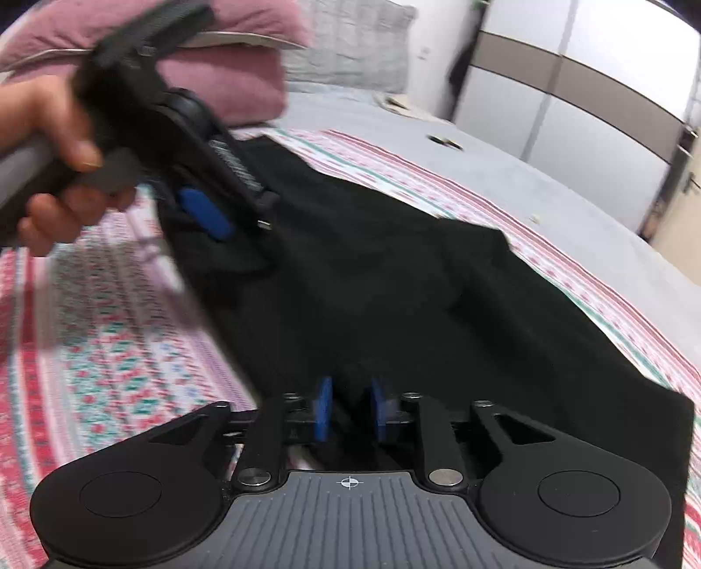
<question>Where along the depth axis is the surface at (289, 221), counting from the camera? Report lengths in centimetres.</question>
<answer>It's roughly 29.8 centimetres from the lens.</answer>
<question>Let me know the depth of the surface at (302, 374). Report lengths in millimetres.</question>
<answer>Somewhere near 166 millimetres.</answer>
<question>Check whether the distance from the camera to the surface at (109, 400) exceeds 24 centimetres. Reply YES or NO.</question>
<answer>NO.</answer>
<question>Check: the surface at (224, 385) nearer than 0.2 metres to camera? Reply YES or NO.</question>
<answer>YES.</answer>
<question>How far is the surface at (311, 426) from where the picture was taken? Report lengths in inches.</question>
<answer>That's 3.4 inches.</answer>
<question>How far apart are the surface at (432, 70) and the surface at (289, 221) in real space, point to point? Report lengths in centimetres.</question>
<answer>Around 227.0 centimetres.</answer>
